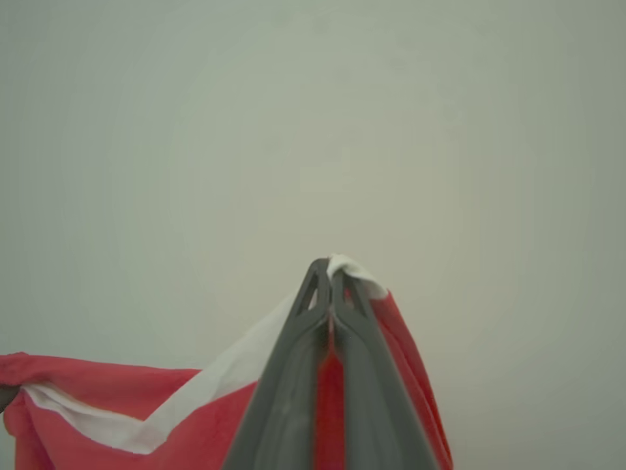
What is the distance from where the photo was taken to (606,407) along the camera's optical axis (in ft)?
0.66

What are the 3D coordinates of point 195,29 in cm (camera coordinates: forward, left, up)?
(42.4, 14.6, 25.5)

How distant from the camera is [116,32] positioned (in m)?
0.46

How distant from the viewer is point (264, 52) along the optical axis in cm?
40.3

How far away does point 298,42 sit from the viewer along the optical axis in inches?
15.44

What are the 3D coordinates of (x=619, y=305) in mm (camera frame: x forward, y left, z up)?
(203, -221, -50)

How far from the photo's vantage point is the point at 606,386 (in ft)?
0.67

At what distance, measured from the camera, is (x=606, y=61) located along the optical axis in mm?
273

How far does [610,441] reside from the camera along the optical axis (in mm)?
196

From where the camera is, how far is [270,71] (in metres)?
0.40

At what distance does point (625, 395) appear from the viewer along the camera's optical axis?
19.5 cm
